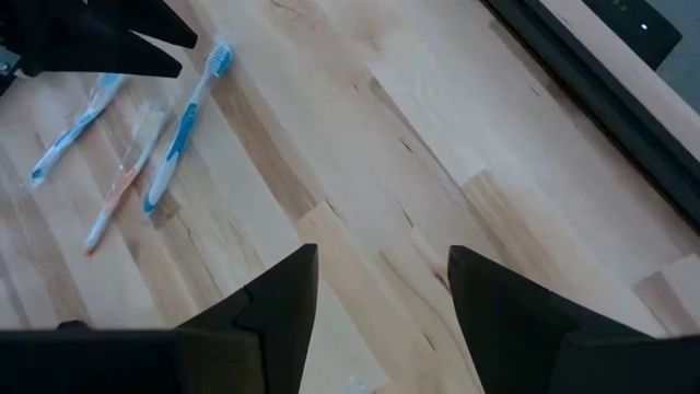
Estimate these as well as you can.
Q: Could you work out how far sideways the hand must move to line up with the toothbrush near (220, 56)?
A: left 5.2 inches
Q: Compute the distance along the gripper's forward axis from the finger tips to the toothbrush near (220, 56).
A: about 10.2 inches
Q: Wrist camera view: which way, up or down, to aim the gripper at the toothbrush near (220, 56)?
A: up
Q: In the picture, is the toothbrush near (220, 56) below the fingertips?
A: no
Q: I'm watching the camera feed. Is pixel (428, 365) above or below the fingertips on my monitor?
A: below
